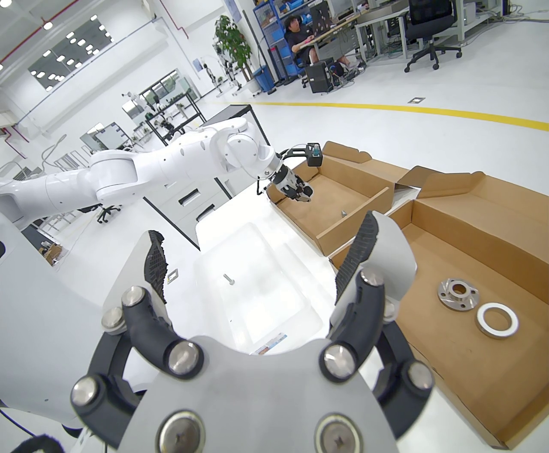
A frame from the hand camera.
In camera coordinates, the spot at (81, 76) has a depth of 434.8 cm.
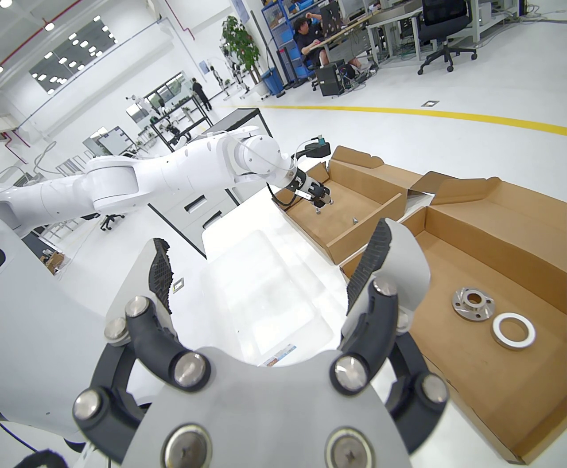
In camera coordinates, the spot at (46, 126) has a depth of 449.7 cm.
